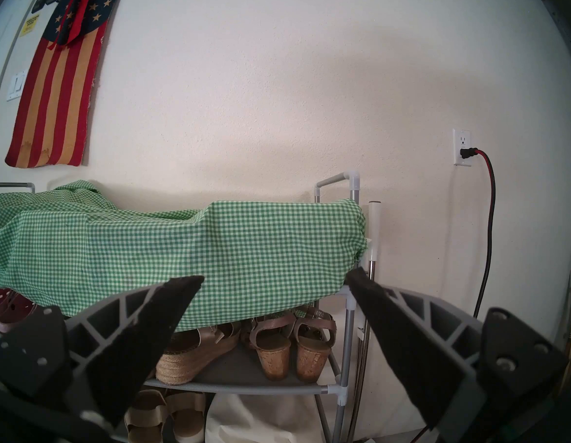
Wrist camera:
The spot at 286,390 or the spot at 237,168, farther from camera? The spot at 237,168
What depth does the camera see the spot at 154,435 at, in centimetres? 34.6 cm
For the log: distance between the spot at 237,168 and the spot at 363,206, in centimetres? 36.0 cm
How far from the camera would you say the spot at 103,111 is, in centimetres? 60.2 cm
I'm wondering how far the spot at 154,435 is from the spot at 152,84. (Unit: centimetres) 84.2 cm
